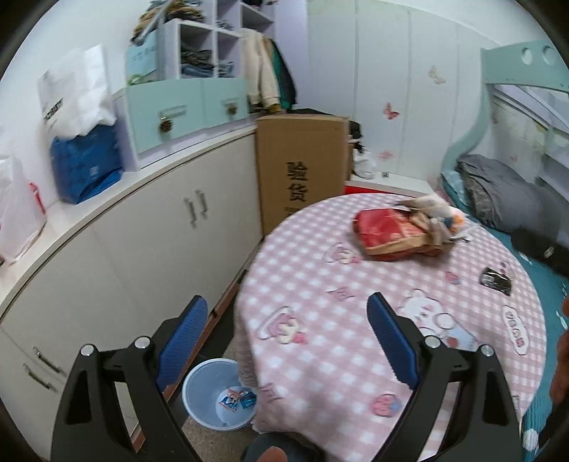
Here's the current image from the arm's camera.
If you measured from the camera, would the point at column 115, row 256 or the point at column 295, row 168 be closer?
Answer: The point at column 115, row 256.
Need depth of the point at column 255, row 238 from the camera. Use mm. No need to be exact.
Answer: 1312 mm.
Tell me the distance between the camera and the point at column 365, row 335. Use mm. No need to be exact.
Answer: 219 mm.
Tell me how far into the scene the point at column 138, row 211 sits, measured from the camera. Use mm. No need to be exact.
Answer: 513 mm.
